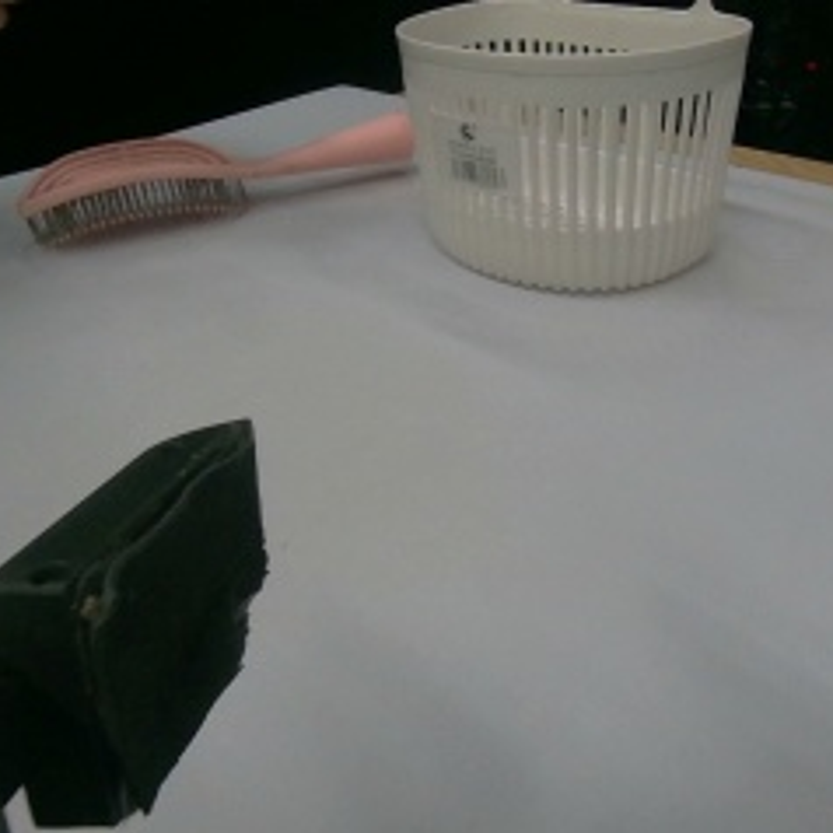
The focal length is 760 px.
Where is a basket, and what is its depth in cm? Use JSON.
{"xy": [565, 173], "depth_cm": 30.6}
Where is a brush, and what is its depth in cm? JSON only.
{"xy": [131, 187], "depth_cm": 43.5}
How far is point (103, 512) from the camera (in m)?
0.069
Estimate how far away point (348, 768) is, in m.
0.170
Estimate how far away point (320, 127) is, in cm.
57.6
